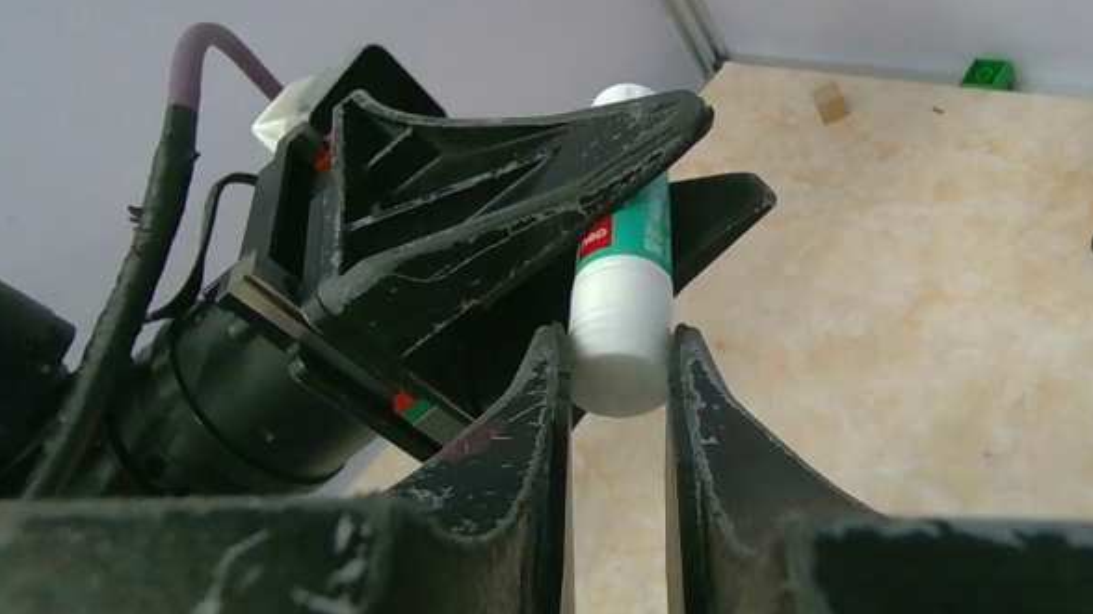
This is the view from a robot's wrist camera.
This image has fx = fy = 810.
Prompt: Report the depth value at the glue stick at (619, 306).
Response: About 14 cm

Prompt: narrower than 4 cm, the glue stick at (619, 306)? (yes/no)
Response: Yes

